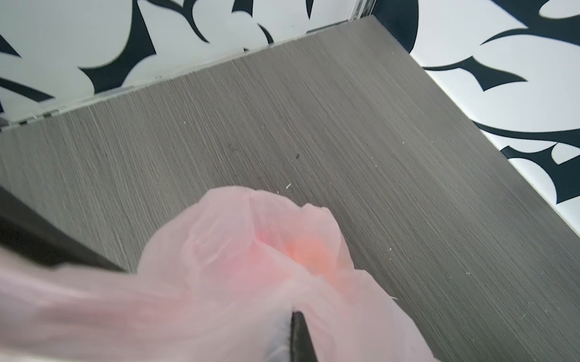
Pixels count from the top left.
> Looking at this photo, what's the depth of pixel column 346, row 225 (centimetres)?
33.0
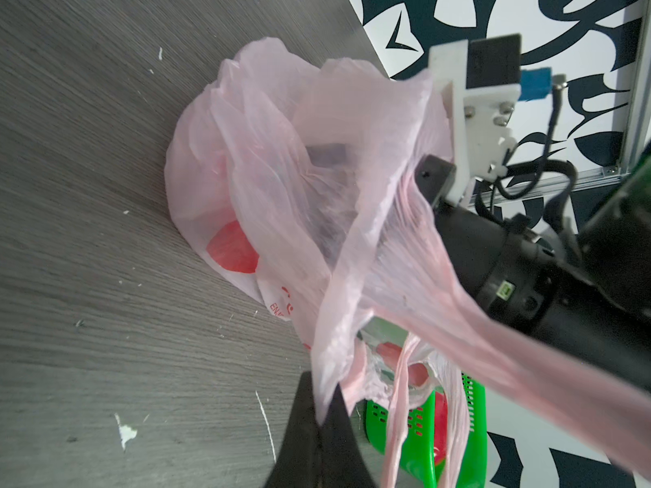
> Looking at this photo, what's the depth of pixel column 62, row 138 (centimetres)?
15.1
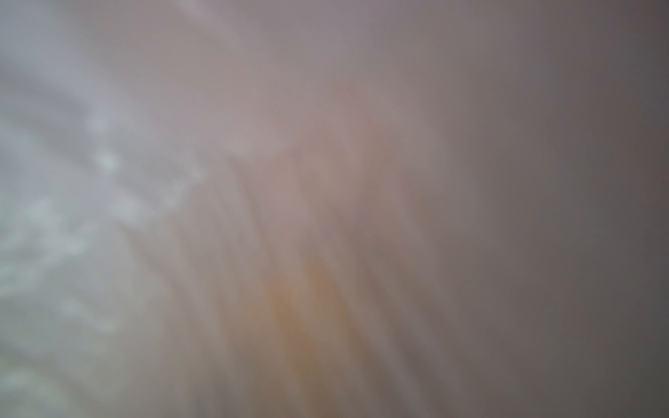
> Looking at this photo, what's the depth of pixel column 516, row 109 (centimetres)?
9.5
